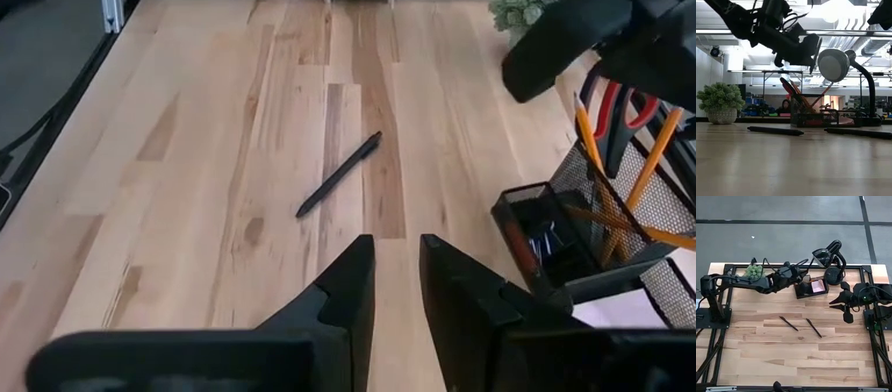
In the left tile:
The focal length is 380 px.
(1) Tool tip moves 10 cm along its heading. Still short of the organizer @ (591, 246) afterwards?
Solution: yes
(2) Sideways, where's the organizer @ (591, 246) compared to the fingertips? No need to be exact.
Solution: right 19 cm
